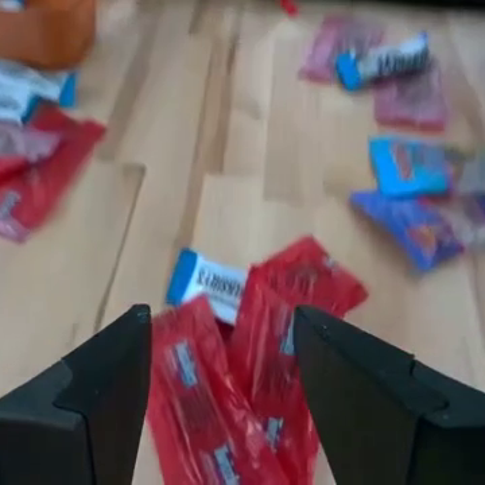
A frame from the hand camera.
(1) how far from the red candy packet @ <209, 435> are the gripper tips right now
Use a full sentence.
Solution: From the fingertips, the distance to the red candy packet @ <209, 435> comes to 12.7 centimeters.
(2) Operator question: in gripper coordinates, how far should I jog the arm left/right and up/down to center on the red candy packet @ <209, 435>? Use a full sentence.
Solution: The sideways and vertical offset from the gripper's axis to the red candy packet @ <209, 435> is 0.2 centimeters to the right and 10.4 centimeters down.
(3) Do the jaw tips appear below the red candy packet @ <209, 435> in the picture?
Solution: No.
